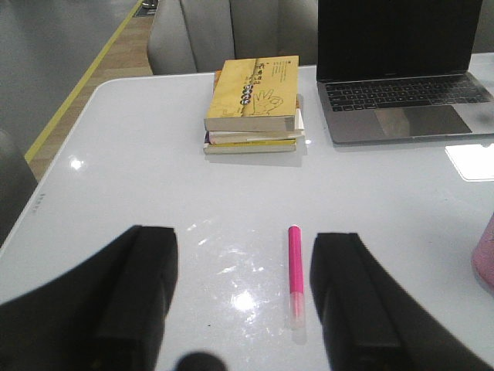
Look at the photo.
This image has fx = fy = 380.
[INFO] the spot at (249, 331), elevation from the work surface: 0.0 cm
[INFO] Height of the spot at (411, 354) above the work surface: 32.0 cm
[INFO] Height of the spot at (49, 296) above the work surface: 32.6 cm
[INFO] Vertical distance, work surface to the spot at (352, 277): 31.0 cm
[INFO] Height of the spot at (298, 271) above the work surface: 1.7 cm
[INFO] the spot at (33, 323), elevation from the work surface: 32.9 cm
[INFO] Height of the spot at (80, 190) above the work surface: 0.0 cm
